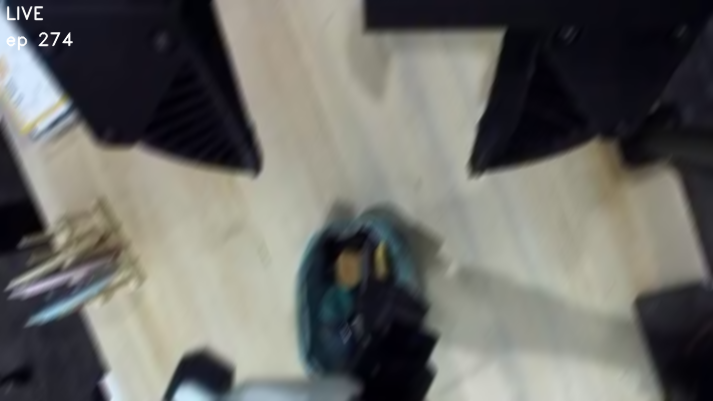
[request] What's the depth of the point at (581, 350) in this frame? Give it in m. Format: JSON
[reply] {"estimate_m": 0.487}
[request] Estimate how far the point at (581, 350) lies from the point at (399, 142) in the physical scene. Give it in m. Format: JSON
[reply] {"estimate_m": 0.296}
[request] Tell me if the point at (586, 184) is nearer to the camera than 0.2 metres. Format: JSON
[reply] {"estimate": false}
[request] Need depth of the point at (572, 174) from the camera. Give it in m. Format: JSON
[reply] {"estimate_m": 0.460}
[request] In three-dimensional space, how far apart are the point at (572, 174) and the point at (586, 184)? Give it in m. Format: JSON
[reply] {"estimate_m": 0.017}
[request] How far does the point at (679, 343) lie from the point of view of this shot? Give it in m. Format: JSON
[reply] {"estimate_m": 0.449}
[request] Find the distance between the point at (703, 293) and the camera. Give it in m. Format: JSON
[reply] {"estimate_m": 0.436}
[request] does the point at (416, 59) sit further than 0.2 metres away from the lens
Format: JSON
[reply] {"estimate": true}
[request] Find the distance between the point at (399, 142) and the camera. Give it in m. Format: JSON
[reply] {"estimate_m": 0.505}
